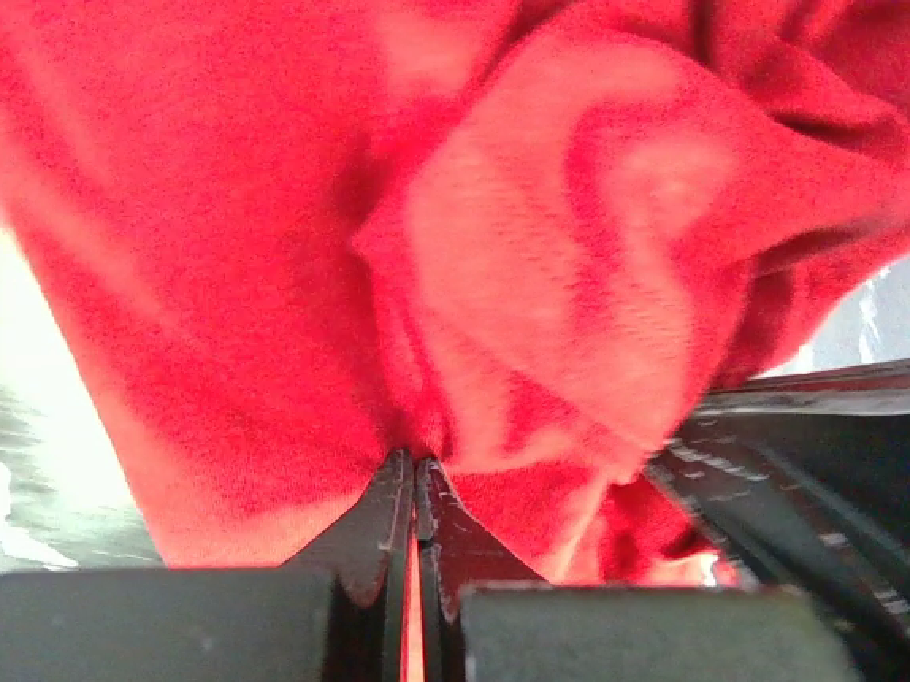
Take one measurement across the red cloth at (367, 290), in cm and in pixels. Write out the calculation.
True size: about 16.5 cm
Endpoints: (45, 290), (847, 290)
Size in pixels = 847 - 45 = 802 px
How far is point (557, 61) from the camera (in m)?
0.099
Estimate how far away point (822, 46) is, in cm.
12.6
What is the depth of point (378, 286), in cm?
11.4
